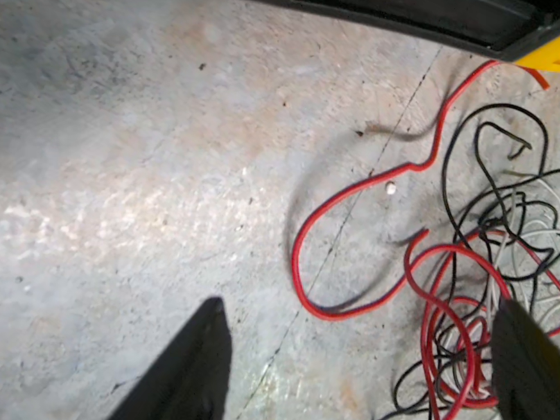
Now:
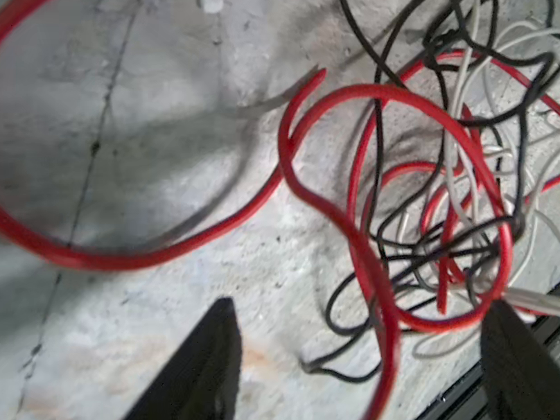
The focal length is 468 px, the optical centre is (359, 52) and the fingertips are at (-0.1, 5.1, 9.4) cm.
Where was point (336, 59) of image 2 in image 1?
[434, 224]
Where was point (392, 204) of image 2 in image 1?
[448, 322]
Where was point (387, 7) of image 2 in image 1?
[463, 199]
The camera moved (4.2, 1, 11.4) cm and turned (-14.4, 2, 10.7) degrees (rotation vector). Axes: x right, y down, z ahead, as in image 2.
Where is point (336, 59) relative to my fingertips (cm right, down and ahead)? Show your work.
In image 1: (434, 224)
Lens distortion: small
With the camera's turn undone = (434, 224) rotated by (14.4, -2, -10.7) degrees = (432, 85)
Parallax in x = 432 - 336 = 96 px
Pixels from centre = 432 - 359 = 73 px
Depth = (focal length · move right - pixels from centre · move ahead) / parallax = (468 · 4.2 - 73 · 11.4) / 96 = (1965.6 - 832.2) / 96 = 1133.4 / 96 = 11.8 cm
Right of the camera = (x - centre x) · depth / focal length = (336 - 359) · 11.8 / 468 = -0.6 cm
Down from the camera = (y - centre y) · depth / focal length = (59 - 52) · 11.8 / 468 = 0.2 cm
From the fingertips = (right, down, depth) - fingertips = (-0.6, 0.2, 11.8) - (-0.1, 5.1, 9.4) = (-0.5, -4.9, 2.4) cm
Between the fingers? no
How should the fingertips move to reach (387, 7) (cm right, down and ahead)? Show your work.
In image 1: (463, 199)
Lens distortion: small
With the camera's turn undone = (463, 199) rotated by (14.4, -2, -10.7) degrees = (456, 58)
Parallax in x = 456 - 387 = 69 px
Pixels from centre = 456 - 359 = 97 px
Depth = (focal length · move right - pixels from centre · move ahead) / parallax = (468 · 4.2 - 97 · 11.4) / 69 = (1965.6 - 1105.8) / 69 = 859.8 / 69 = 12.5 cm
Right of the camera = (x - centre x) · depth / focal length = (387 - 359) · 12.5 / 468 = 0.7 cm
Down from the camera = (y - centre y) · depth / focal length = (7 - 52) · 12.5 / 468 = -1.2 cm
From the fingertips = (right, down, depth) - fingertips = (0.7, -1.2, 12.5) - (-0.1, 5.1, 9.4) = (0.8, -6.3, 3.1) cm
Between the fingers? no
